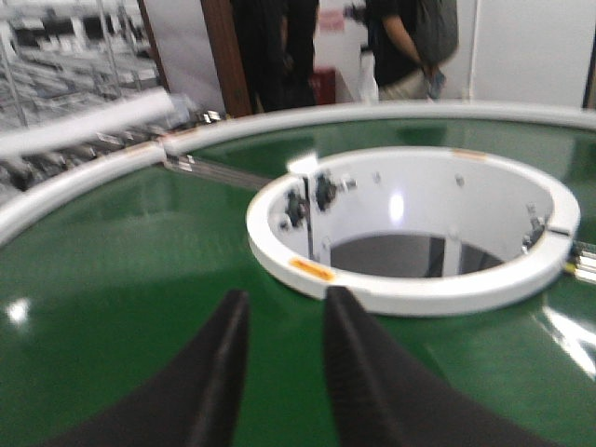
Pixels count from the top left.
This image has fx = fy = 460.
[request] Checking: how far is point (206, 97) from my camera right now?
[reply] It's 2073 mm away.
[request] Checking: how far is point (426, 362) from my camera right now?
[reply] It's 557 mm away.
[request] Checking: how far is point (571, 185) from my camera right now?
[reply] It's 995 mm away.
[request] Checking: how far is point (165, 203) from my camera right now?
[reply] It's 1064 mm away.
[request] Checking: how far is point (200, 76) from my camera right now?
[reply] It's 2031 mm away.
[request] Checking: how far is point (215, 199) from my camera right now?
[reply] It's 1060 mm away.
